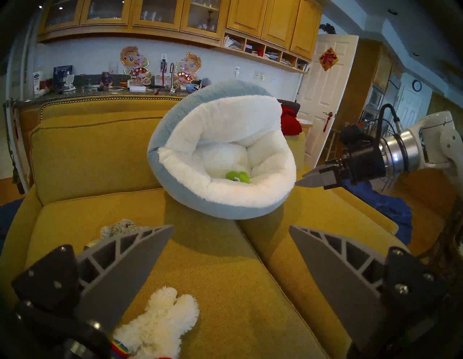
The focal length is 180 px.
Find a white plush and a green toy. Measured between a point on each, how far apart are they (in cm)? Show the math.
White plush: at (229, 133), depth ≈ 47.8 cm
Green toy: at (241, 176), depth ≈ 51.7 cm
Offset in the image plane ≈ 12.1 cm
Depth offset = 51.7 − 47.8 = 3.9 cm
Straight-line distance = √(offset in the image plane² + depth offset²) = √(12.1² + 3.9²) = 12.7 cm
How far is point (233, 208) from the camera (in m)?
0.40
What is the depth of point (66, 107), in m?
0.58
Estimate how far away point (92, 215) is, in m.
0.43
